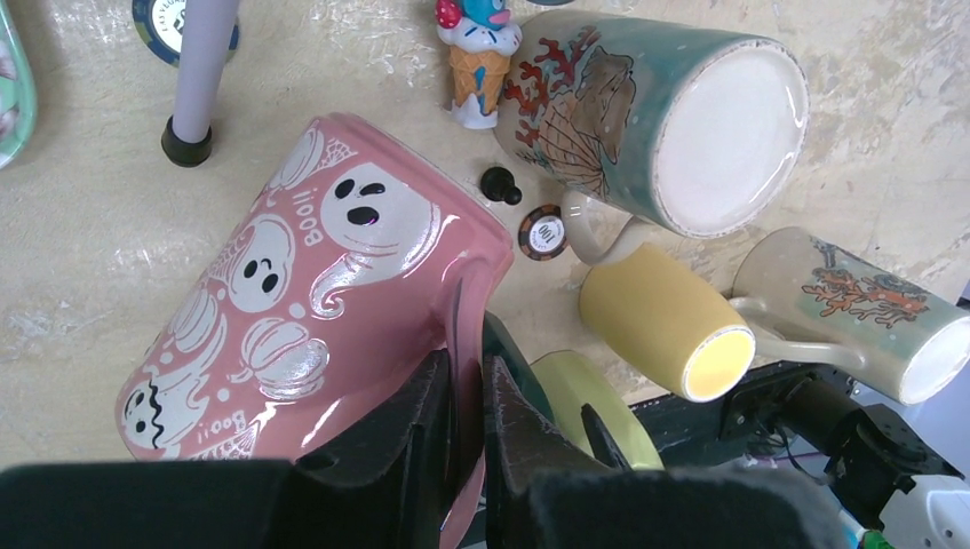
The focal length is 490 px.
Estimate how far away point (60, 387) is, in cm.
26.3
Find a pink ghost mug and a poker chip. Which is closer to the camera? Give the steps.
Pink ghost mug: pixel (351, 277), depth ~ 13.6 cm
Poker chip: pixel (543, 243), depth ~ 33.4 cm
Compare the depths: 13.6 < 33.4
Closer to the camera: pink ghost mug
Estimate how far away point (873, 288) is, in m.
0.35
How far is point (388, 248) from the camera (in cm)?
13.7
